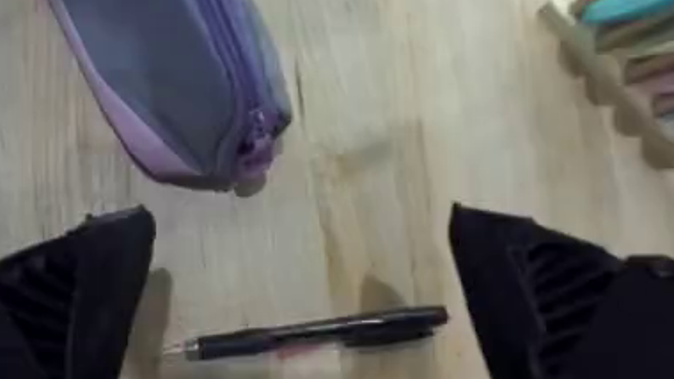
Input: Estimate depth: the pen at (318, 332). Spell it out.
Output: Three hundred twenty millimetres.
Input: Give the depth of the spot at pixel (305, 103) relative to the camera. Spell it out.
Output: Three hundred forty-six millimetres.
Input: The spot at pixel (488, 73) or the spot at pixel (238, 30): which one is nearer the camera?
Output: The spot at pixel (238, 30).
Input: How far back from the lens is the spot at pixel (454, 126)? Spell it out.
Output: Three hundred sixty-nine millimetres.
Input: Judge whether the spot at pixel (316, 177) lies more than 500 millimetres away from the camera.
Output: Nope.
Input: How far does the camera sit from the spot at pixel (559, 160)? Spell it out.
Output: Three hundred eighty-four millimetres.
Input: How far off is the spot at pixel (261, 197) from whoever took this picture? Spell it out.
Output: Three hundred thirty millimetres.
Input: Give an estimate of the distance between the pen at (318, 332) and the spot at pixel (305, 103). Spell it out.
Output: One hundred nineteen millimetres.
